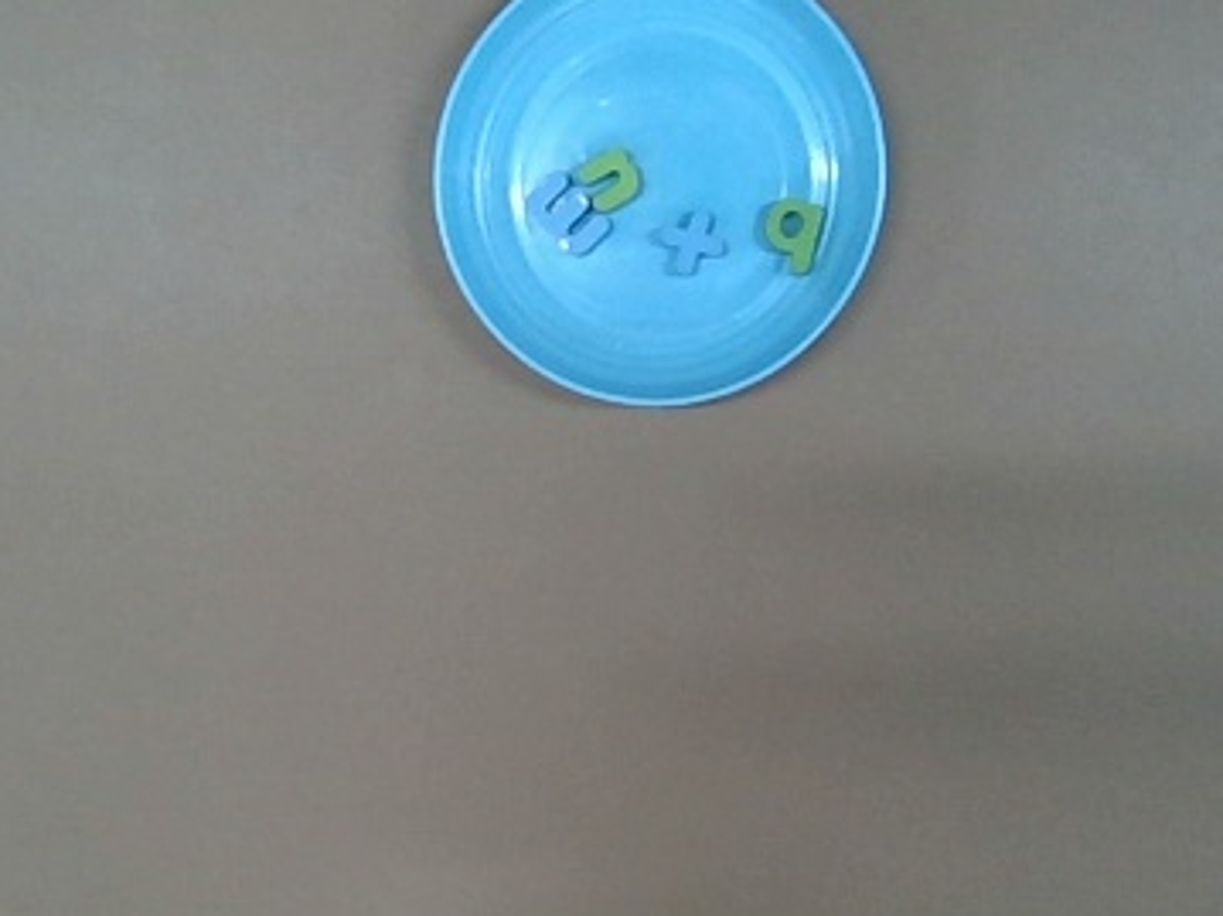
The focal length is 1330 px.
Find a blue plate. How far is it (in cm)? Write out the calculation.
Pixel: (662, 134)
Endpoints: (437, 173), (884, 173)
Size in the image = 884 − 437 = 447 px
Physical size ≈ 19.8 cm
Distance from the camera = focal length × physical size / size in the image = 1330 × 19.8 / 447 = 58.9 cm
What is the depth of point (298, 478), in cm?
63.7
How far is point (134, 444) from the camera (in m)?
0.64
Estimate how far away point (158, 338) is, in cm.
62.7
